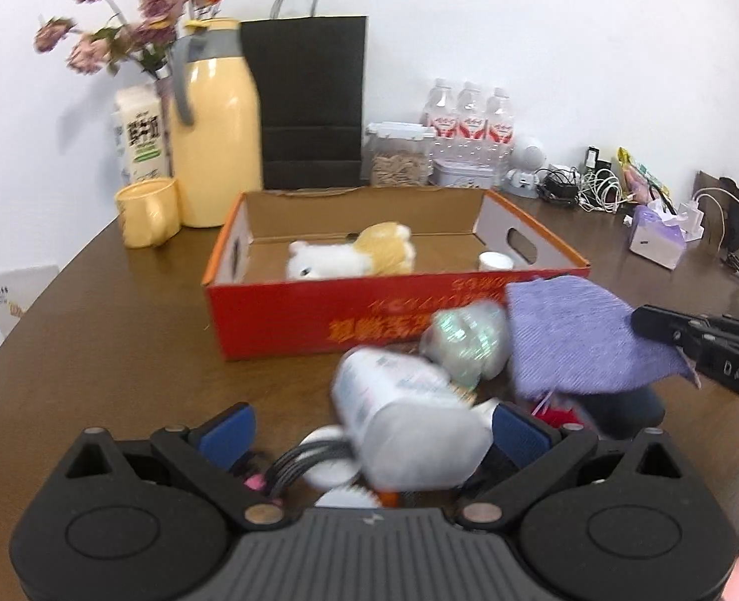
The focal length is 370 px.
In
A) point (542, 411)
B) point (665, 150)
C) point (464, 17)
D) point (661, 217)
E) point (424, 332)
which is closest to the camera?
point (542, 411)

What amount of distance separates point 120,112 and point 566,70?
0.890 m

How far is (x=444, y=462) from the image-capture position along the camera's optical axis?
178 mm

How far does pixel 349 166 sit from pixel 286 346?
17.18 inches

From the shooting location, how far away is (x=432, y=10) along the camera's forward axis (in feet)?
1.856

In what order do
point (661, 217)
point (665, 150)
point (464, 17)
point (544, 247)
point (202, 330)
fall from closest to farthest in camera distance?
point (202, 330), point (544, 247), point (661, 217), point (464, 17), point (665, 150)

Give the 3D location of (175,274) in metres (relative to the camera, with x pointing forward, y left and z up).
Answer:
(0.394, 0.227, 0.031)

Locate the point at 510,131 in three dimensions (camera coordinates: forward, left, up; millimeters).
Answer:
(671, -288, 349)

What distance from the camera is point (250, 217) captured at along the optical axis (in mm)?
439

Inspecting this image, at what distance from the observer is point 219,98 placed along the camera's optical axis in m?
0.421

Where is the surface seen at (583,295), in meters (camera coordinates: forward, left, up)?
(0.233, -0.151, 0.005)

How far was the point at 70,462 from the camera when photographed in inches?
2.42

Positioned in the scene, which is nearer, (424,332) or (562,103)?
(424,332)

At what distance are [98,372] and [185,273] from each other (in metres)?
0.171

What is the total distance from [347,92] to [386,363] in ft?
1.693

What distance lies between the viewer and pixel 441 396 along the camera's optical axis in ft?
0.631

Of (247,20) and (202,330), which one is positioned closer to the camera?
(202,330)

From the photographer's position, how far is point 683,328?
0.160m

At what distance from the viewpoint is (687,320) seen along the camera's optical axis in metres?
0.159

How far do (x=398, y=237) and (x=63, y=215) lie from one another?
86.4 cm

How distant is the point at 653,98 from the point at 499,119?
511 millimetres

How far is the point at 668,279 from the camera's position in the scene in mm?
461

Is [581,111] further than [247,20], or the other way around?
[581,111]
